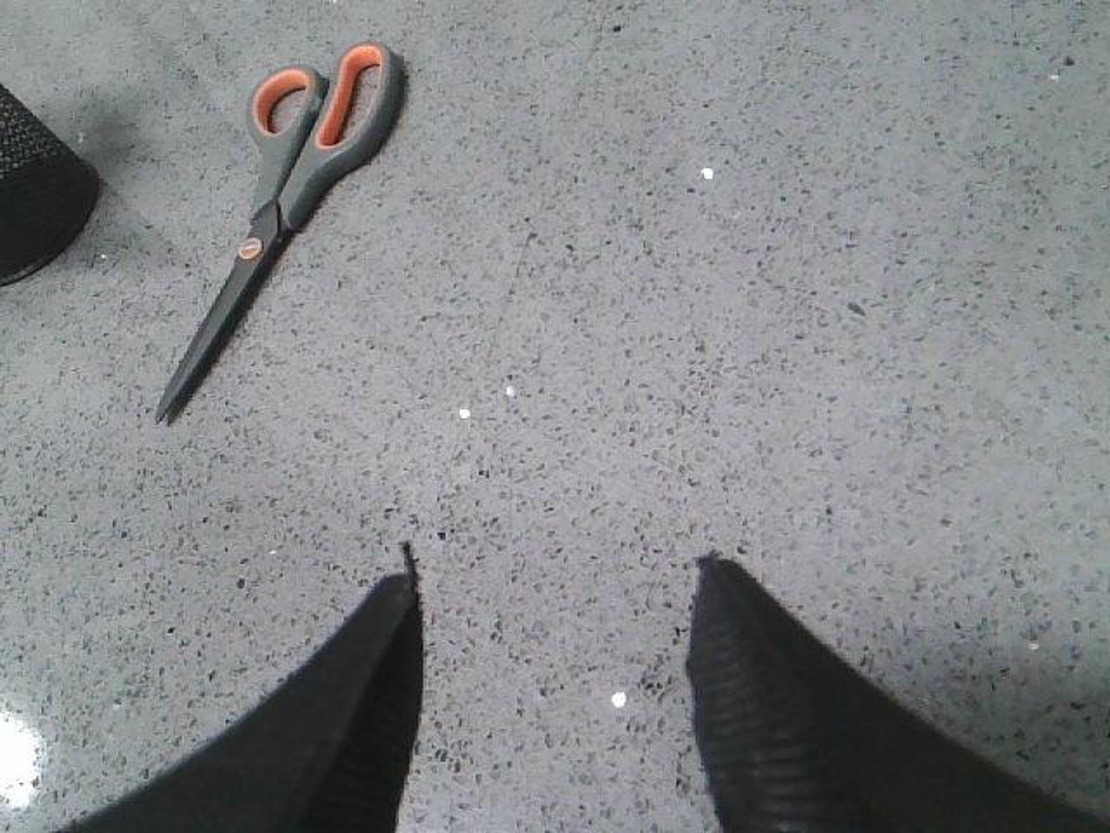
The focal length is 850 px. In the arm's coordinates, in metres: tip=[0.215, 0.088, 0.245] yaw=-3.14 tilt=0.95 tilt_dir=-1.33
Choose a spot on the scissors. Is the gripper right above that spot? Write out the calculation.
Scissors: at (309, 155)
Spot straight below the gripper: (729, 768)
Offset right in the image ≈ -0.147 m
Offset up in the image ≈ 0.258 m
Image right, in the arm's axes = (cos(yaw), sin(yaw)) = (cos(-3.14), sin(-3.14)) = (-1.000, -0.002)
Image up, in the arm's axes = (-sin(yaw), cos(yaw)) = (0.002, -1.000)
Move = offset right × image right + offset up × image up = -0.147 × (-1.000, -0.002) + 0.258 × (0.002, -1.000) = (0.148, -0.258) m
Goal = tip + move = (0.215, 0.088) + (0.148, -0.258) = (0.363, -0.170) m
Distance to move = √(0.148² + (-0.258)²) = 0.297 m
Lined up (within 0.02 m)? 0.297 ≥ 0.02, so no
